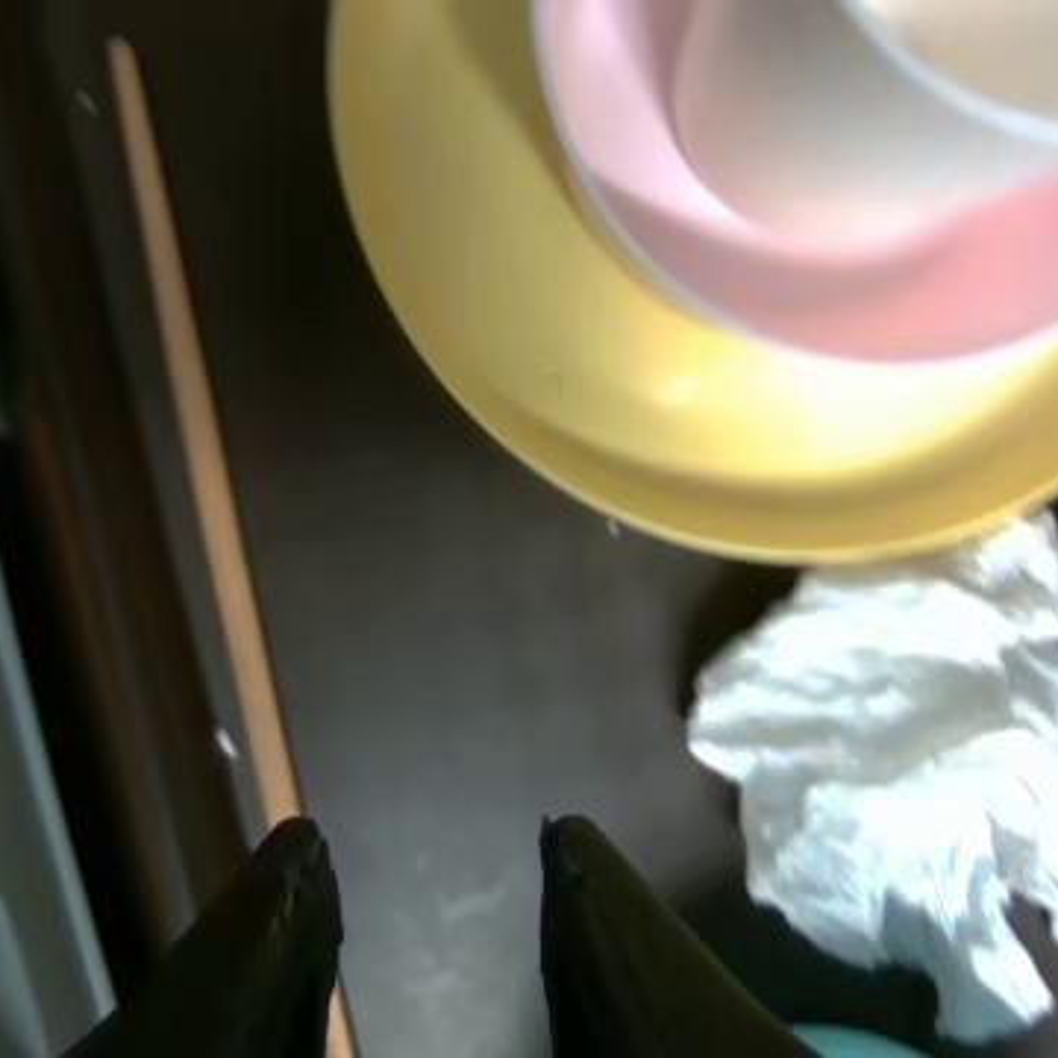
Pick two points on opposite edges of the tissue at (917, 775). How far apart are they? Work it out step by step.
Real size ≈ 8.9 cm
Endpoints: (854, 962), (1001, 531)
Apparent size = √((1001 - 854)² + (962 - 531)²) = 455 px
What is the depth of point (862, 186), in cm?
14.7
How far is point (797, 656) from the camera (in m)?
0.178
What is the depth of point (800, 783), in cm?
17.3
